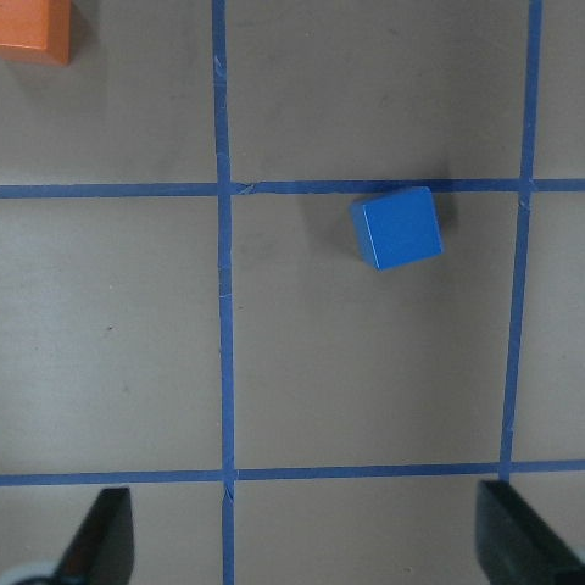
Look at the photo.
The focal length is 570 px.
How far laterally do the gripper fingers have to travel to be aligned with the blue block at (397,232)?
right: 8.6 cm
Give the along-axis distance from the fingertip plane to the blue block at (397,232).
25.1 cm
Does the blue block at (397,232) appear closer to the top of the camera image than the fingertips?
yes
